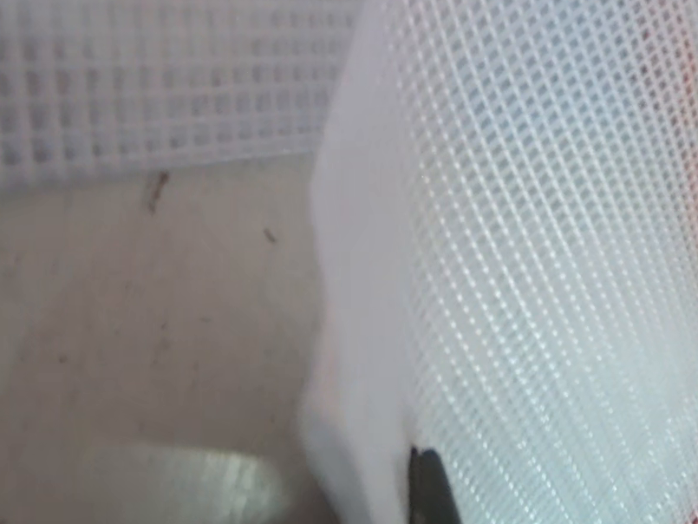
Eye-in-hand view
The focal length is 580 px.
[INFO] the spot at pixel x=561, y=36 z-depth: 9.1 centimeters
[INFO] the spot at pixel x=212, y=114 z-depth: 7.0 centimeters
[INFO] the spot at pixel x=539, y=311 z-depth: 10.7 centimeters
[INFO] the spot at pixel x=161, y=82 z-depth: 6.6 centimeters
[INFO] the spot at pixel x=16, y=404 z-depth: 7.1 centimeters
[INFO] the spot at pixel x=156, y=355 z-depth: 7.7 centimeters
